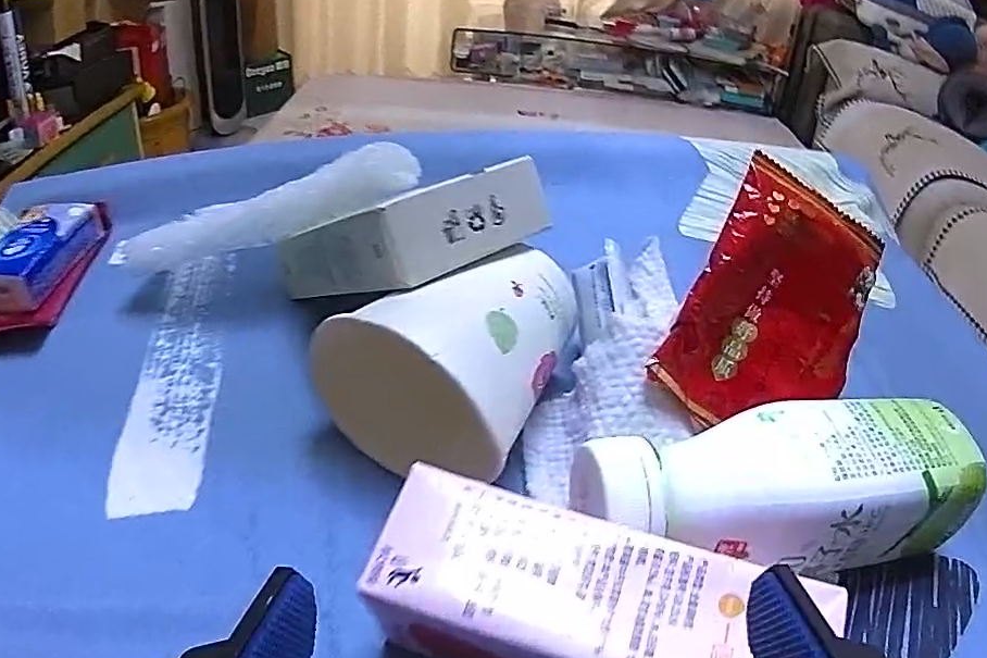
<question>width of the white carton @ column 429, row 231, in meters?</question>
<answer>About 0.031 m.</answer>
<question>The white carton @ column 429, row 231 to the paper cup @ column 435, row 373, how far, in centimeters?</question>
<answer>About 5.4 cm.</answer>
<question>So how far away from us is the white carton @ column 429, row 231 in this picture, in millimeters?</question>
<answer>About 223 mm.</answer>
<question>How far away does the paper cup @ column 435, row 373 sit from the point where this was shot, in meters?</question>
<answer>About 0.203 m.</answer>
